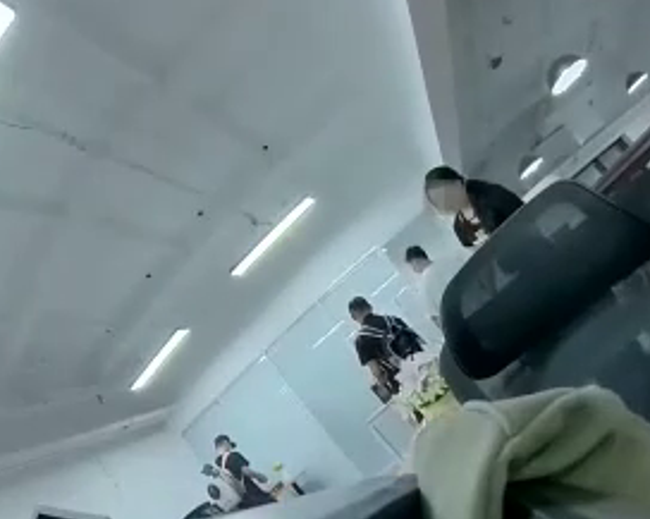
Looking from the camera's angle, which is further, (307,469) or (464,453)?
(307,469)

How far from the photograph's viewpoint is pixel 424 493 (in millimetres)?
87

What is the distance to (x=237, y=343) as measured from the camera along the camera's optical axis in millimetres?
5362

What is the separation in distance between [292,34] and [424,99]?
1.56 meters

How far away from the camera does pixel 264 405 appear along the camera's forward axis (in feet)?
16.27

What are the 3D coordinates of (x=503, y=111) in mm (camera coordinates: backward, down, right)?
(-4888, -2367, 2561)

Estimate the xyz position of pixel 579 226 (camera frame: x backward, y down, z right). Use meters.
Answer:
(-0.371, -0.050, 0.309)

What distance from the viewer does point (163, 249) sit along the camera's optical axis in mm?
4546

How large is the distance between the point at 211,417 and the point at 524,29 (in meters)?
6.69

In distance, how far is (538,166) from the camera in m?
5.80

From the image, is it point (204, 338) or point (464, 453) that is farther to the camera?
point (204, 338)

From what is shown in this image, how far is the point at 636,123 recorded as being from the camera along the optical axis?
16.380 feet

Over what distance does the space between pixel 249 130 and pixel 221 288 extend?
2.58 meters

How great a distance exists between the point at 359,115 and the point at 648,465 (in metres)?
4.75

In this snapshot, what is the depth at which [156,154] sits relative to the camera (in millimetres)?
3463

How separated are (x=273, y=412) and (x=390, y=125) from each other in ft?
13.63

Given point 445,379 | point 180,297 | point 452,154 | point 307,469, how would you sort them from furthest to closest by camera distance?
point 180,297 > point 307,469 > point 452,154 > point 445,379

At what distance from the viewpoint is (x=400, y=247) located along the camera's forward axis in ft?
15.29

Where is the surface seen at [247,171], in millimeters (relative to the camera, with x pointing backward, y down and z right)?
(-4358, -1013, -915)

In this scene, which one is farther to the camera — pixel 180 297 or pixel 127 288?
pixel 180 297

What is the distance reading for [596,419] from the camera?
0.07 meters

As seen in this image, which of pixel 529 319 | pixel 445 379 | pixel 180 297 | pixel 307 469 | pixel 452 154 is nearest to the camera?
pixel 529 319

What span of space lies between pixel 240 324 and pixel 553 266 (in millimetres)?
5297
